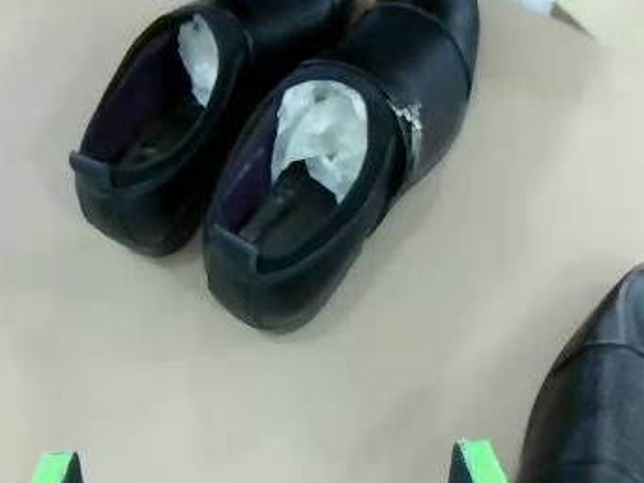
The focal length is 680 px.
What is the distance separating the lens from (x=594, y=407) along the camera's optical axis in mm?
313

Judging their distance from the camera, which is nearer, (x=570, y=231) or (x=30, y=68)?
(x=570, y=231)

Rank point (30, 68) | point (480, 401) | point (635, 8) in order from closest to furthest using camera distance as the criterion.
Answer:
point (480, 401), point (30, 68), point (635, 8)

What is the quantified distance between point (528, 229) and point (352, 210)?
0.432 feet

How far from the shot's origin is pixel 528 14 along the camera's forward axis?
1.493 ft

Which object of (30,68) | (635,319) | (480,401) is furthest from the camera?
(30,68)

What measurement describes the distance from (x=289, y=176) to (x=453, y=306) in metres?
0.12

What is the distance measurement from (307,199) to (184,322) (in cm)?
10.4

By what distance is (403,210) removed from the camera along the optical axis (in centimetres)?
41.2

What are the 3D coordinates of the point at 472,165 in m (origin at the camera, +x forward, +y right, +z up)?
(0.419, 0.095, 0.048)

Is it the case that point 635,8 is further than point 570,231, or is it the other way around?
point 635,8

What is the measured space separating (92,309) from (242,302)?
12.3 cm

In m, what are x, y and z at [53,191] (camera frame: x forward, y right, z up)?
(0.432, -0.179, 0.035)

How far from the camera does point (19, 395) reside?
15.19 inches

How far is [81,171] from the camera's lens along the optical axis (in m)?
0.33

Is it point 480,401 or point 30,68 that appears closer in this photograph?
point 480,401

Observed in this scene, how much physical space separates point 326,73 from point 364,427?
0.19 metres

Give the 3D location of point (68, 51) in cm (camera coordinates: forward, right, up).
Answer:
(47.1, -18.7, 14.4)

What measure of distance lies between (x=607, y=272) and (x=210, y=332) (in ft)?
0.79

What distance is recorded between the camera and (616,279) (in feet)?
1.27

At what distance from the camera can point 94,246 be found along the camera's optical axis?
417 mm

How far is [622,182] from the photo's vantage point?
0.41 m

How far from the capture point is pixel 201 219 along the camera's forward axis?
39.2cm
